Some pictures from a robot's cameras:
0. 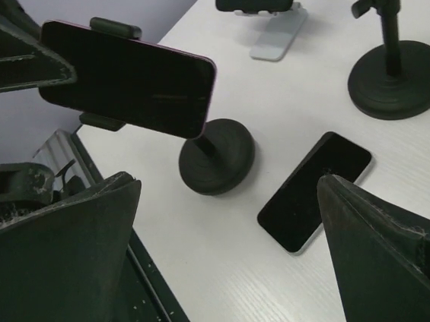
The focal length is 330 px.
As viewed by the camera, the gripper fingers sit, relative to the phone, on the right.
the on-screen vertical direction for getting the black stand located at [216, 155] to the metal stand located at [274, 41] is up
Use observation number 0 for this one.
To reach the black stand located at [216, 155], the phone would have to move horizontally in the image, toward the right.
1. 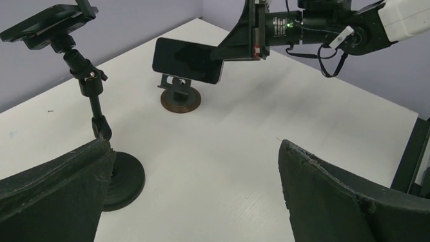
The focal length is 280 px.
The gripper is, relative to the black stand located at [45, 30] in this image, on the right.
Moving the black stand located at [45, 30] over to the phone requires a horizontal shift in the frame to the right.
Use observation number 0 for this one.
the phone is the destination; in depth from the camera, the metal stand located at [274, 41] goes closer
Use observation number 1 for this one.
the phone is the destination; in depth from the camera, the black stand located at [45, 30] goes farther
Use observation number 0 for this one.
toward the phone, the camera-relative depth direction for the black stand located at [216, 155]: closer
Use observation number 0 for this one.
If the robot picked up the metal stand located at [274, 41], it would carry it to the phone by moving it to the left in the frame.
